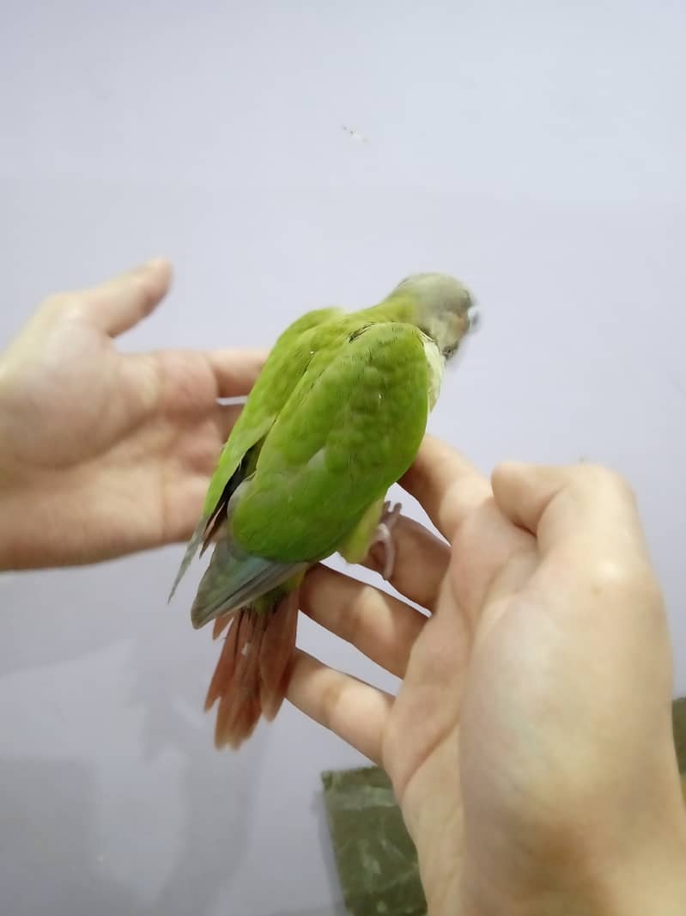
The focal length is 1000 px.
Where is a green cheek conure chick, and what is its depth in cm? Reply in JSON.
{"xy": [315, 474], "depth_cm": 38.4}
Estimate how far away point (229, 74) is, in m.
0.564
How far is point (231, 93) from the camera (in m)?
0.567
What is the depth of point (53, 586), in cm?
55.0
